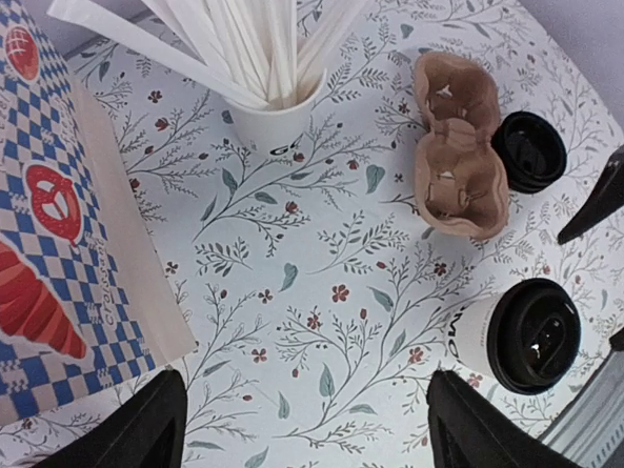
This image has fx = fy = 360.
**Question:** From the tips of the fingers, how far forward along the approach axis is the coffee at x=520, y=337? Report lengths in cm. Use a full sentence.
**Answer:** The forward offset of the coffee at x=520, y=337 from the gripper's fingertips along the tool axis is 8.3 centimeters.

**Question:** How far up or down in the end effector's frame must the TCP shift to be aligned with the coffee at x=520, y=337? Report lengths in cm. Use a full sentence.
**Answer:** The TCP, moving up or down in the gripper's own frame to center on the coffee at x=520, y=337, needs to go 7.6 centimeters down.

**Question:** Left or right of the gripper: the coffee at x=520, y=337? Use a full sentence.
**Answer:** To reach the coffee at x=520, y=337, the hand has to go right.

